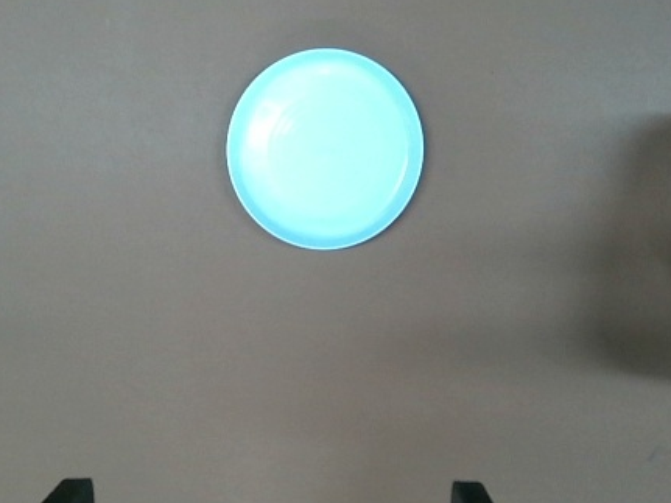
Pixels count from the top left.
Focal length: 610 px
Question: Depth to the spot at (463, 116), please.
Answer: Around 23 in.

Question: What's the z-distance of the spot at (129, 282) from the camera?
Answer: Around 24 in.

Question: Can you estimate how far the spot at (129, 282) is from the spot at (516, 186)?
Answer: Around 16 in.

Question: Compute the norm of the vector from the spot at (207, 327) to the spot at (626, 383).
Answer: Around 17 in.

